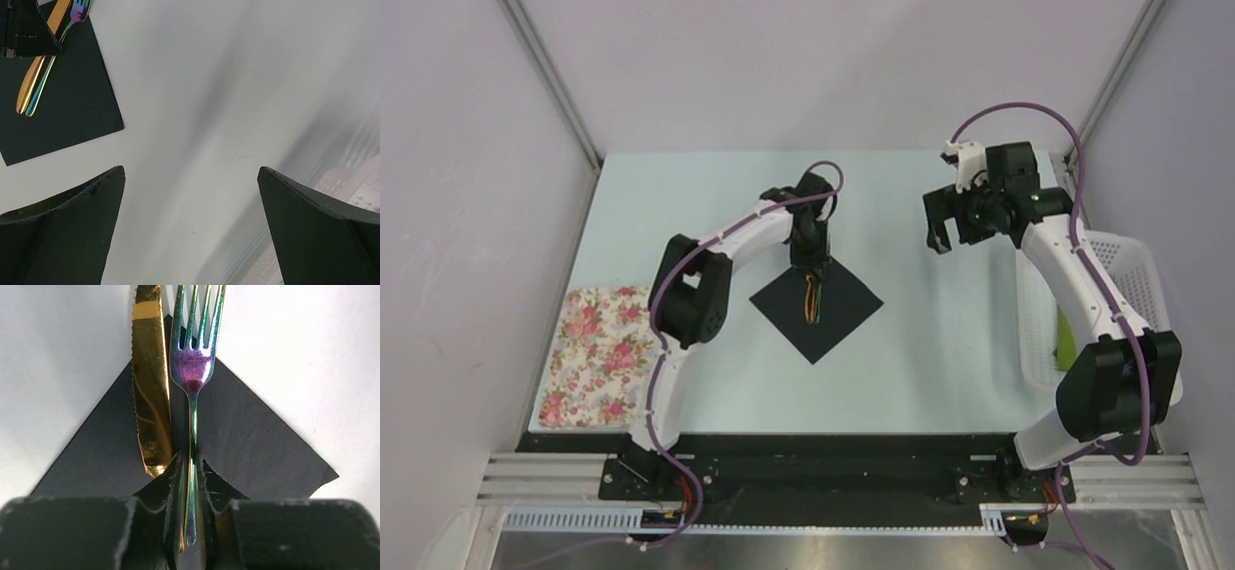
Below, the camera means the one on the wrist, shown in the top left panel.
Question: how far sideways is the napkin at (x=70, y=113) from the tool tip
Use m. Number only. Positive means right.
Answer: -0.177

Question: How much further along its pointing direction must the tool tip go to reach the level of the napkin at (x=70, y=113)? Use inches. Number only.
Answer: 6.6

